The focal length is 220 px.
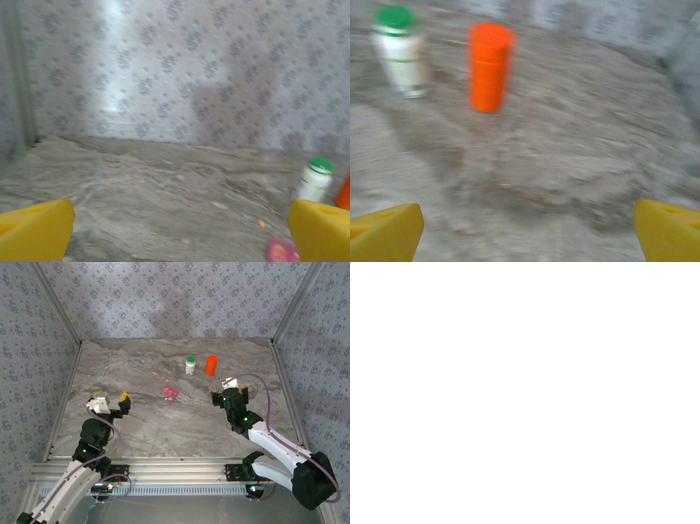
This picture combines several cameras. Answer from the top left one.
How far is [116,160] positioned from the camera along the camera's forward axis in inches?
21.00

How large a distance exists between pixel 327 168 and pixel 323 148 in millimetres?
385

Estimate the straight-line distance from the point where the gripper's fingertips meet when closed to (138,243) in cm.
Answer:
28.4

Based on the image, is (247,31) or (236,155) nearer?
(247,31)

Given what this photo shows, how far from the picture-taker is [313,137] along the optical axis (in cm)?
70.4

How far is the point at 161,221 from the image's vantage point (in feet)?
1.233

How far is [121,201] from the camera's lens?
0.409m

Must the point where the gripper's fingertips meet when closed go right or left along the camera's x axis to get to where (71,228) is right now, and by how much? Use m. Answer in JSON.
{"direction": "left", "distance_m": 0.048}

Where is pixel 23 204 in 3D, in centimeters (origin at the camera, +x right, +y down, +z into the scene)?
(-26.9, 12.9, 37.1)

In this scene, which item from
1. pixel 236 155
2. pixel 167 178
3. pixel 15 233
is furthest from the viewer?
pixel 236 155

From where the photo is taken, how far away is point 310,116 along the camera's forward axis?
671 millimetres

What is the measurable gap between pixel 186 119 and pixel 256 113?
213 mm

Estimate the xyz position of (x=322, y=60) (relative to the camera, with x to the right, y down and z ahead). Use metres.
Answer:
(0.410, -0.201, 0.604)

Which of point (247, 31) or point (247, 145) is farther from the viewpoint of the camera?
point (247, 145)

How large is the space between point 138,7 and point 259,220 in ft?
1.785

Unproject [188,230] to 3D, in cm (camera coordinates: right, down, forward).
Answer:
(1.8, 17.0, 36.5)

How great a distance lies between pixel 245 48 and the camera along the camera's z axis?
0.574m

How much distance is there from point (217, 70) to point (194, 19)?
0.143m

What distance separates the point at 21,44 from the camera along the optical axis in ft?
1.702

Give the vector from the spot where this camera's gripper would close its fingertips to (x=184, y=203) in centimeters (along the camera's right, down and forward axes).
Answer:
(1.2, 10.8, 33.0)

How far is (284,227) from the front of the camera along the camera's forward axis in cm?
39.4

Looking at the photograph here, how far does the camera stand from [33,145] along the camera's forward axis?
58.0cm

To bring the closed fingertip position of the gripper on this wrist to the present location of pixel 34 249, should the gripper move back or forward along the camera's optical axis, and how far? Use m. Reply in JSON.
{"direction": "back", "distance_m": 0.023}

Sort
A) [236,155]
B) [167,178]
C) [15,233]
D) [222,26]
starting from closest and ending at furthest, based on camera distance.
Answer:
[15,233], [167,178], [222,26], [236,155]

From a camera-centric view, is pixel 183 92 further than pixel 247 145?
No

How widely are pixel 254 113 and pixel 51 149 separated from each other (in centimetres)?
57.3

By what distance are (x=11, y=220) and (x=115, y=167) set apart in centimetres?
44.7
